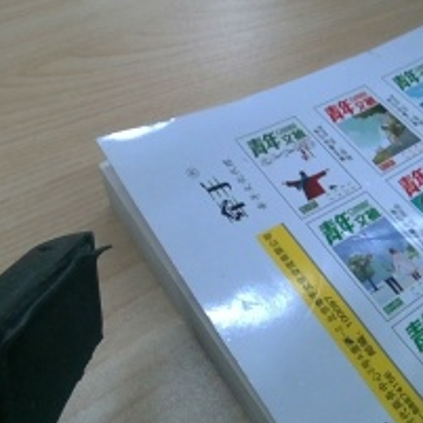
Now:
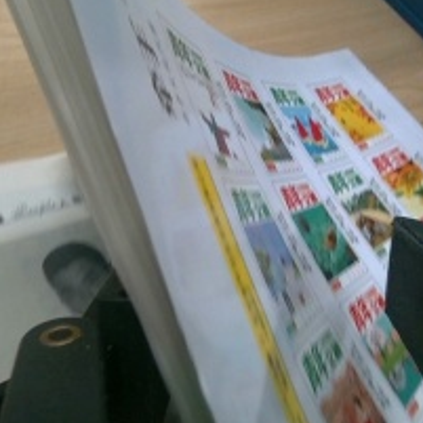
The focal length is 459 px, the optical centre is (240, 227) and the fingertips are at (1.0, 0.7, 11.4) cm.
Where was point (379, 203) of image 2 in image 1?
out of view
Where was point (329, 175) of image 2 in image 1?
out of view
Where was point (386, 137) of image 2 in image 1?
out of view
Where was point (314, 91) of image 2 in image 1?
out of view
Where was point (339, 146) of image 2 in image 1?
out of view
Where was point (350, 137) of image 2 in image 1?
out of view
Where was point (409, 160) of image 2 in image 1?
out of view
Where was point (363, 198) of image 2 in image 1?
out of view
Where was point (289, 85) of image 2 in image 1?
[418, 60]
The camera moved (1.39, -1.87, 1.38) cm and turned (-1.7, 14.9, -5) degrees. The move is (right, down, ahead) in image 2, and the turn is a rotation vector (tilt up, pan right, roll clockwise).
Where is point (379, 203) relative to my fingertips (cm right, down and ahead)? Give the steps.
In image 1: out of view, so can't triangulate
Depth by eye ≈ 16.7 cm
Right of the camera = (x - centre x) * depth / focal length = (379 - 240) * 16.7 / 459 = 5.1 cm
Down from the camera = (y - centre y) * depth / focal length = (203 - 227) * 16.7 / 459 = -0.9 cm
From the fingertips = (right, down, depth) - fingertips = (5.1, -0.9, 16.7) - (1.0, 0.7, 11.4) = (4.1, -1.6, 5.3) cm
Between the fingers? no
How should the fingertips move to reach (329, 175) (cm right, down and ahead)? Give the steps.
In image 1: out of view, so can't triangulate
Depth by eye ≈ 16.4 cm
Right of the camera = (x - centre x) * depth / focal length = (329 - 240) * 16.4 / 459 = 3.2 cm
Down from the camera = (y - centre y) * depth / focal length = (175 - 227) * 16.4 / 459 = -1.9 cm
From the fingertips = (right, down, depth) - fingertips = (3.2, -1.9, 16.4) - (1.0, 0.7, 11.4) = (2.2, -2.6, 5.0) cm
Between the fingers? no
